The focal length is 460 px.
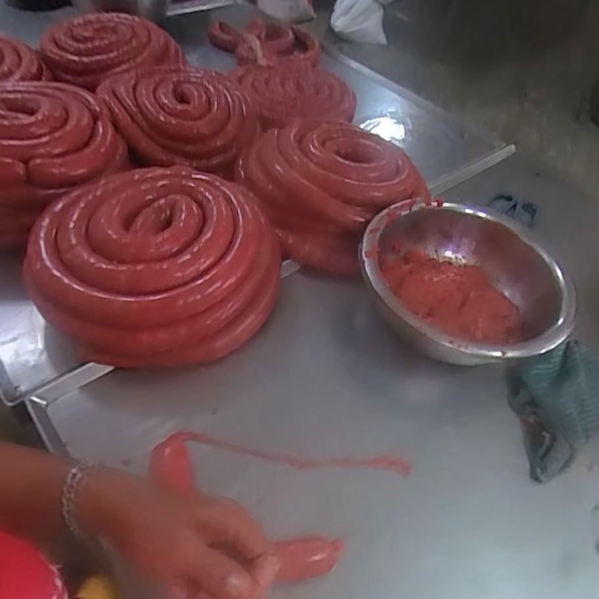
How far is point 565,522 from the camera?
525 millimetres

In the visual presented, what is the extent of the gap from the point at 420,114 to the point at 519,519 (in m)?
0.915

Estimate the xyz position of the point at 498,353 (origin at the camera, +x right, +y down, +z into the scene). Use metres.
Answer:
(0.235, 0.064, 0.544)

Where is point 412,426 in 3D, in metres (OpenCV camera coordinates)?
(0.147, 0.166, 0.600)

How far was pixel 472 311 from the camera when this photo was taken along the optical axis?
0.675m

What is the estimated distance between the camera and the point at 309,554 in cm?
45.4

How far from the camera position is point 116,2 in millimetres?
1117

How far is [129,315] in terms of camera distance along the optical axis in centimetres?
55.1

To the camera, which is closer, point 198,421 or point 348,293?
point 198,421

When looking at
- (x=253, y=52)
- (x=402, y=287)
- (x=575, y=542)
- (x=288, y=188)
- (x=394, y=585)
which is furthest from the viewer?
(x=253, y=52)

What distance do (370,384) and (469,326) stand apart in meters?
0.167

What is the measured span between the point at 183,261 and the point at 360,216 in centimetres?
30.9

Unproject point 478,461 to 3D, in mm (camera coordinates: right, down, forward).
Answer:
(220, 199, 565)

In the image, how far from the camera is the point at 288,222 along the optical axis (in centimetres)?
75.0

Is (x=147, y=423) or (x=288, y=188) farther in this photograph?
(x=288, y=188)

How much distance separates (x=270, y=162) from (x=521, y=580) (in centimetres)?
67.0

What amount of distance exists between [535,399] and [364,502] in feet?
0.889

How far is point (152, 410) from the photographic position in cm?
56.3

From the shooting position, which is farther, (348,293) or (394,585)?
(348,293)

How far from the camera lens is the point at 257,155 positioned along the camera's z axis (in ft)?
2.671

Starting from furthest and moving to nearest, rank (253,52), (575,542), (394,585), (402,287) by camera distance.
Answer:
(253,52)
(402,287)
(575,542)
(394,585)

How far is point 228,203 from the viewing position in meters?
0.663

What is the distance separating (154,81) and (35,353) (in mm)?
539
